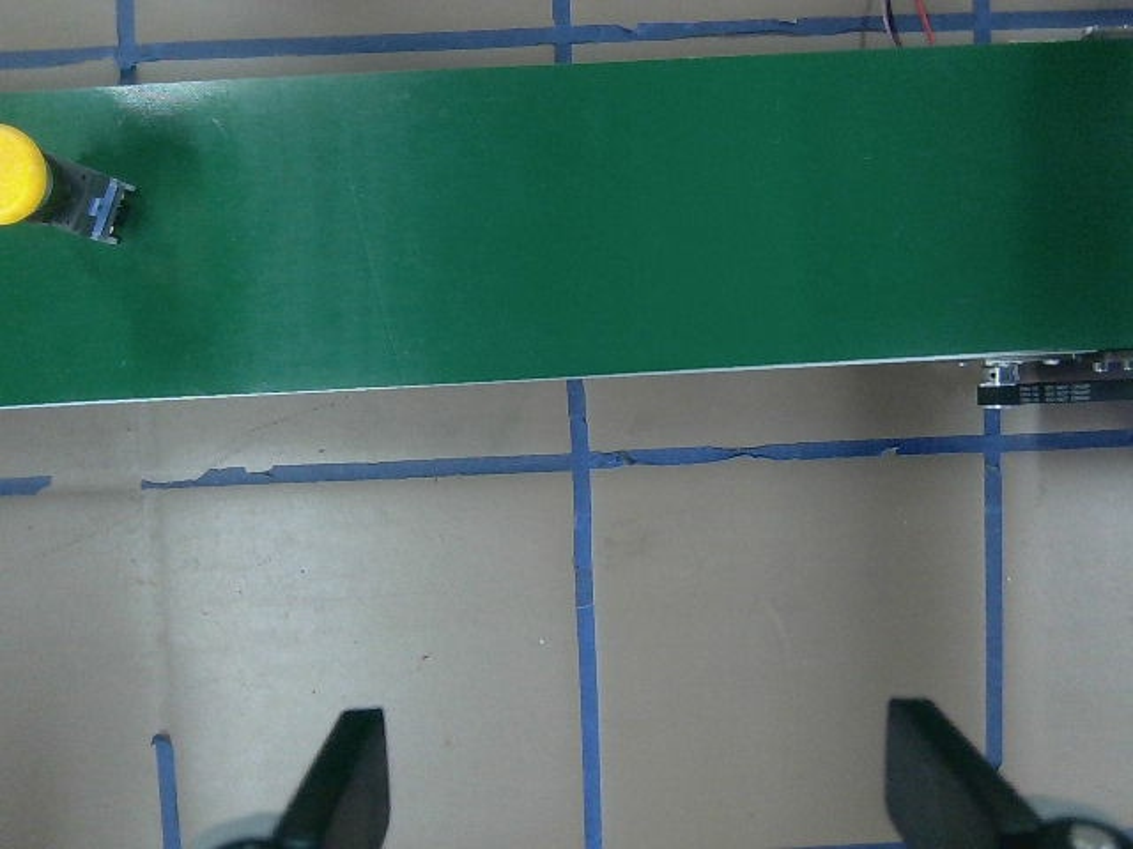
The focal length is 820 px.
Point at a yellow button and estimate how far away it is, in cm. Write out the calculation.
Location: (25, 177)
Edge pixels: (24, 135), (24, 218)
Apparent span = 218 − 135 = 83 px
Real span ≈ 3.3 cm
Distance = focal length × real span / apparent span = 820 × 3.3 / 83 = 32.6 cm
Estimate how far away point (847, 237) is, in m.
0.396
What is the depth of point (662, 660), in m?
0.483
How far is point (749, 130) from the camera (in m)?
0.394
